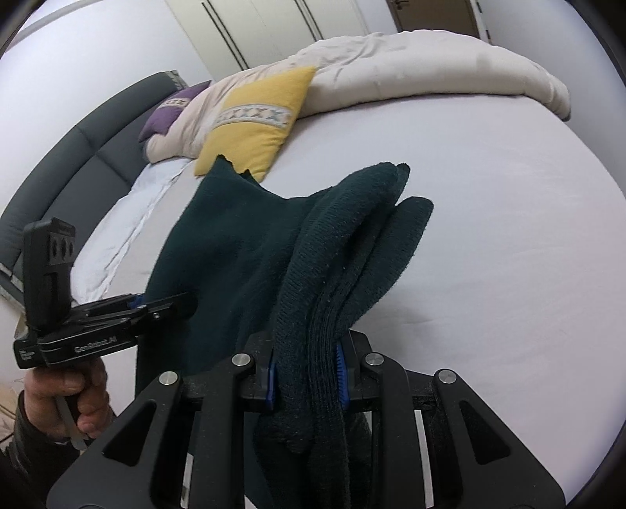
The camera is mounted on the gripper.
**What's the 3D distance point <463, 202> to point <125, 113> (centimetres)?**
approx. 189.2cm

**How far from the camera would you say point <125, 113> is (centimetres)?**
approx. 108.9cm

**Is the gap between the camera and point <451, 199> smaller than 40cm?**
yep

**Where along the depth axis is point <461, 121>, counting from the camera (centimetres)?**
approx. 40.8cm

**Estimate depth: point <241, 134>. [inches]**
approx. 23.2in

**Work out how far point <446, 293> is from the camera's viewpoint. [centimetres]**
approx. 24.2cm

